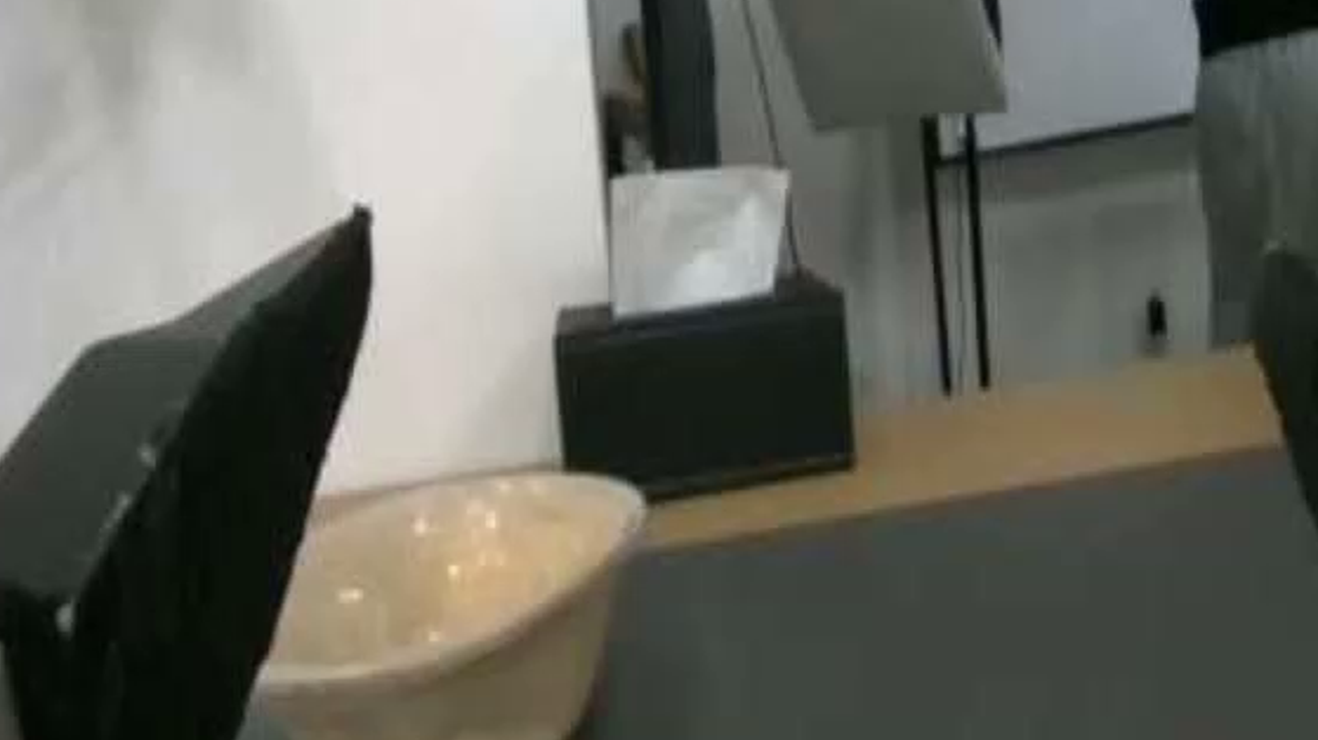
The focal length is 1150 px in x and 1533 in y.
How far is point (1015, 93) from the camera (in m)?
3.02
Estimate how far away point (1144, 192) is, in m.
3.22
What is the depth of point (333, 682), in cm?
38.7
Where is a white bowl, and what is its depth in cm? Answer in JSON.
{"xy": [435, 656], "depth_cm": 39.1}
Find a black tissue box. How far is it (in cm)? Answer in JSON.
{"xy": [710, 397], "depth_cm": 77.6}
